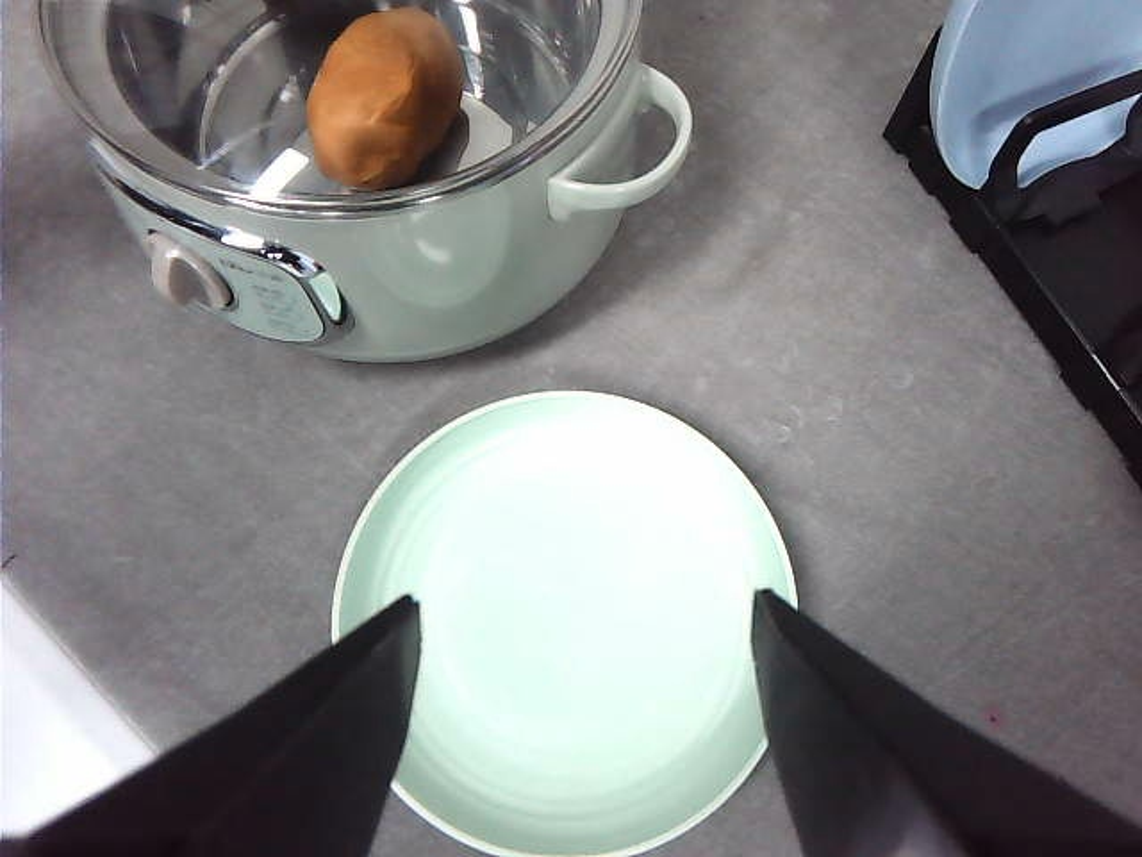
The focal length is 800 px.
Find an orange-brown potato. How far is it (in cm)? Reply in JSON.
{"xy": [384, 93], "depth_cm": 35.5}
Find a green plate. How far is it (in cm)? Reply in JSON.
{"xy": [562, 538], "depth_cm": 38.4}
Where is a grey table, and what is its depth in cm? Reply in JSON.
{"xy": [857, 411], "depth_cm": 41.7}
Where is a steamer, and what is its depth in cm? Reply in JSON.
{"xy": [413, 234], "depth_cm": 30.8}
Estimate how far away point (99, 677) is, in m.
0.359
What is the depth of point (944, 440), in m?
0.413
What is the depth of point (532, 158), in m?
0.305
